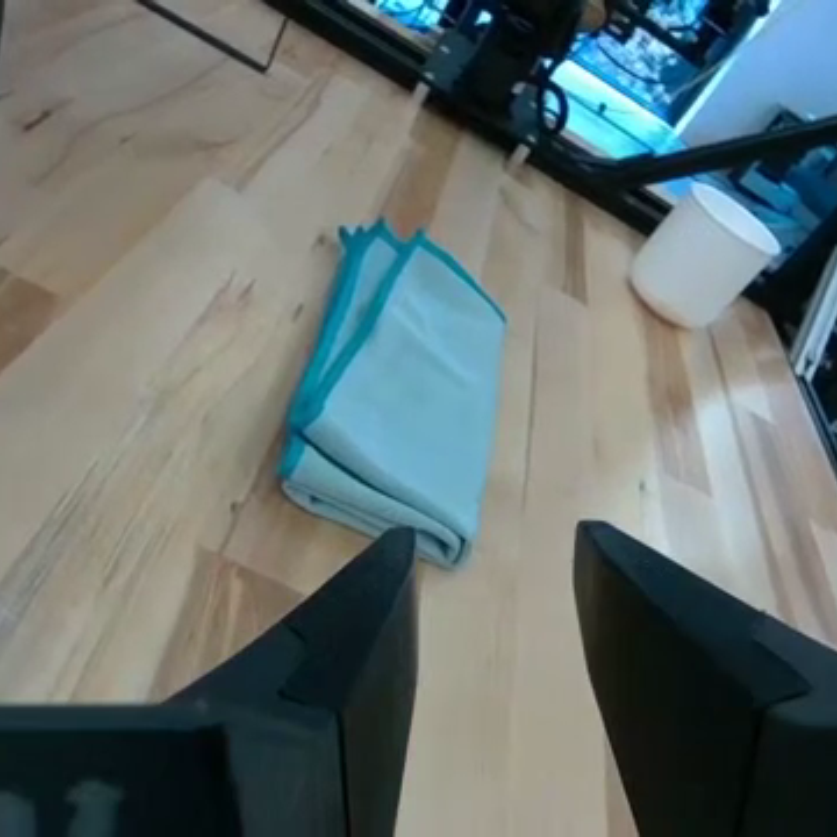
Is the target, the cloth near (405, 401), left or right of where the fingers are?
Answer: Left
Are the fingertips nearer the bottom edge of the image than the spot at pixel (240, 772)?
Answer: No
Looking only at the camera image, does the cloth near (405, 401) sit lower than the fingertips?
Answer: No
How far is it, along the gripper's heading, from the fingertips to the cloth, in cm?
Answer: 23.9 centimeters
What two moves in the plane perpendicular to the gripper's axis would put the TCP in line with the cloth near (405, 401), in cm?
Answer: 1.9 centimeters left, then 5.4 centimeters down
